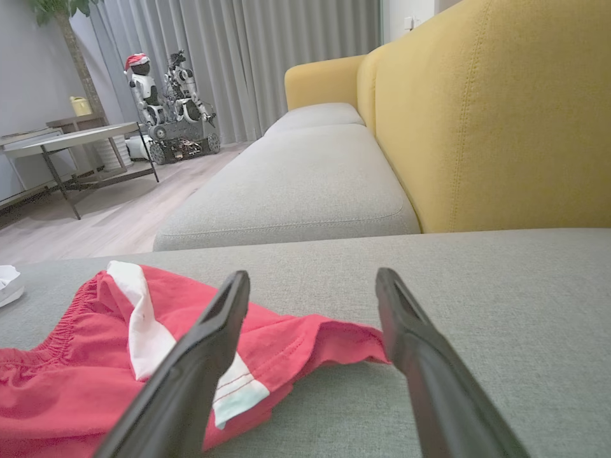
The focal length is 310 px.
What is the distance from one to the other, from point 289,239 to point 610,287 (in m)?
0.457

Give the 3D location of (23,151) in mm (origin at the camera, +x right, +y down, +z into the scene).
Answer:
(-1654, -460, 1832)

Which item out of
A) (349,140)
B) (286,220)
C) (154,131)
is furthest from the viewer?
(154,131)

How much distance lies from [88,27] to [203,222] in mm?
4024

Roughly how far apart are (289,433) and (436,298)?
17.5 cm

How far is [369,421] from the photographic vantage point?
0.188m

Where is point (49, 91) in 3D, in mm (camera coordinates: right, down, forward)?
(-2329, -1254, 2876)

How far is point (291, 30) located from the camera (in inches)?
132.71

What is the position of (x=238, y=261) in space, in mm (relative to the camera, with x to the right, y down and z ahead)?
(-87, 43, 407)

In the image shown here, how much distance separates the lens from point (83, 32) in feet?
10.722

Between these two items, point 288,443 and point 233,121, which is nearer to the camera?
point 288,443

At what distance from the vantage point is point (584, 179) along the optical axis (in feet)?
1.494

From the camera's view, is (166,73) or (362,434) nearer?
(362,434)

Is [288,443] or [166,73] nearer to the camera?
[288,443]

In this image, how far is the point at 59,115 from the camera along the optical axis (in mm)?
2954

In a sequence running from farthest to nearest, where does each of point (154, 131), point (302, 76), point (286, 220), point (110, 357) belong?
point (154, 131) → point (302, 76) → point (286, 220) → point (110, 357)

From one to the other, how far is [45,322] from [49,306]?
3.8cm

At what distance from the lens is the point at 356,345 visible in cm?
20.3

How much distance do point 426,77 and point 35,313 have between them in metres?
0.690

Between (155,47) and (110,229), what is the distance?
2.764m

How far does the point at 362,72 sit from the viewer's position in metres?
1.989

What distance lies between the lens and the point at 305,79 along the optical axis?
2.739m

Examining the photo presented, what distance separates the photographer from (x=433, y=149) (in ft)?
1.804
